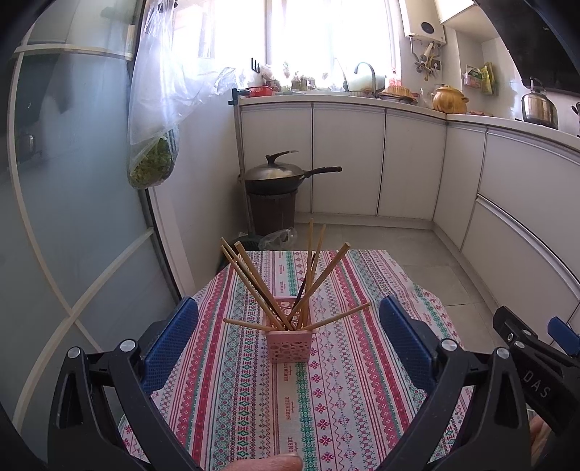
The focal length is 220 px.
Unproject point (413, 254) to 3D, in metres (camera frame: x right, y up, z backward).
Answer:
(0.670, -0.094, -1.082)

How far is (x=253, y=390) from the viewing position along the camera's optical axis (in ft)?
0.976

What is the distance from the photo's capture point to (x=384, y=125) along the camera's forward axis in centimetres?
103.4

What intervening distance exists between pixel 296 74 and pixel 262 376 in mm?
1865

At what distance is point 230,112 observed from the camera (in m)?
0.988

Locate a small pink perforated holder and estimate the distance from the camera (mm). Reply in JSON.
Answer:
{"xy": [290, 344], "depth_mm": 315}

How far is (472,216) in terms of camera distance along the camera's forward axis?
32.19 inches

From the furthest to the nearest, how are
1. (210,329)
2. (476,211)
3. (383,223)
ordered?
(383,223)
(476,211)
(210,329)

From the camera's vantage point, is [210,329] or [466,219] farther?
[466,219]

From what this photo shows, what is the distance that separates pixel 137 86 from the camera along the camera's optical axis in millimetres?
227

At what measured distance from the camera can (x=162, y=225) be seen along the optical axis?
42.7cm

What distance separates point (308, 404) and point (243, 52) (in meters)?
1.584

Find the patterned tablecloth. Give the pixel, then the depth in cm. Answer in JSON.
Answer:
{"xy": [337, 395], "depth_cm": 28.5}

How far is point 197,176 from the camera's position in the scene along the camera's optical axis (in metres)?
0.759

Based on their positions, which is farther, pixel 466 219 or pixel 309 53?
pixel 309 53

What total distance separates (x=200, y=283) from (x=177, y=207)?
0.336 metres

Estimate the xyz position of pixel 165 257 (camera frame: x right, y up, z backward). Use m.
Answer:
(-0.278, -0.045, -0.440)

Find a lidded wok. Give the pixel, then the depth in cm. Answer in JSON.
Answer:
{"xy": [279, 178], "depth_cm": 94.7}

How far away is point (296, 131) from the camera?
1.121m

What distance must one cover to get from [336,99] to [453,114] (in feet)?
2.198
